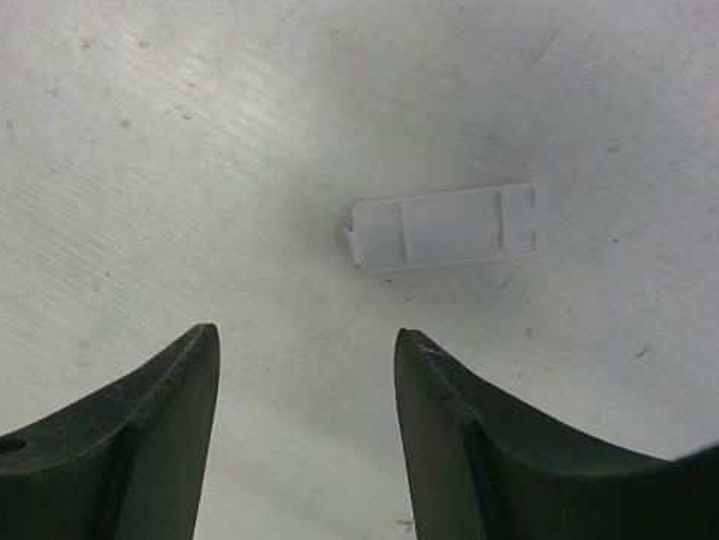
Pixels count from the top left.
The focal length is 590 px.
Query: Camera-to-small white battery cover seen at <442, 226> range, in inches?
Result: 7.4
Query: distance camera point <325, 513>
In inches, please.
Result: 9.8
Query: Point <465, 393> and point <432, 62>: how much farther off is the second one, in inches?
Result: 2.7
